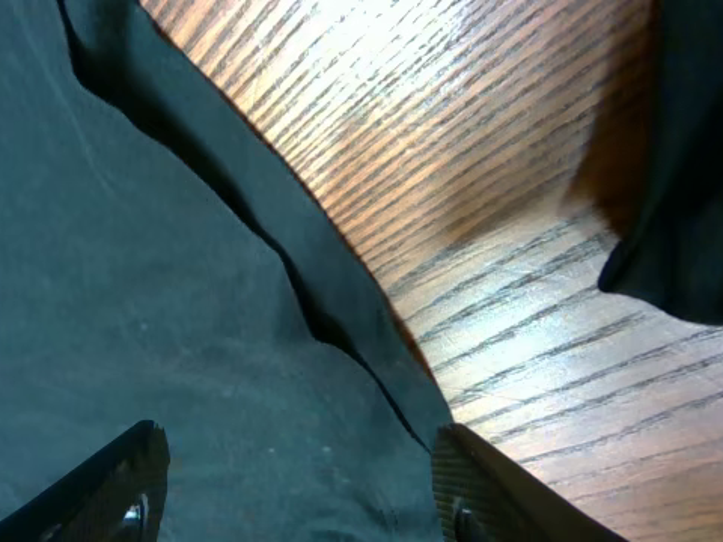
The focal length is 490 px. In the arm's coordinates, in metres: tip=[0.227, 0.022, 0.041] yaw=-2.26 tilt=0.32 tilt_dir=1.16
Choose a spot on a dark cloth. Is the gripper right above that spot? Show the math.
Dark cloth: at (94, 276)
Spot straight below the gripper: (354, 310)
Gap right in the picture: about -0.090 m
Gap up in the picture: about -0.007 m (as if seen from straight overhead; perspective puts the point's pixel above the landing spot)
Picture right, in the arm's axes = (cos(yaw), sin(yaw)) = (cos(-2.26), sin(-2.26)) = (-0.636, -0.772)
Picture up, in the arm's axes = (-sin(yaw), cos(yaw)) = (0.772, -0.636)
Move = gap right * picture right + gap up * picture up = -0.090 * (-0.636, -0.772) + (-0.007) * (0.772, -0.636) = (0.052, 0.074) m
New position = tip + move = (0.227, 0.022) + (0.052, 0.074) = (0.279, 0.096) m
Distance to move = sqrt(0.052^2 + 0.074^2) = 0.090 m
Lined up (within 0.02 m)? 0.090 >= 0.02, so no
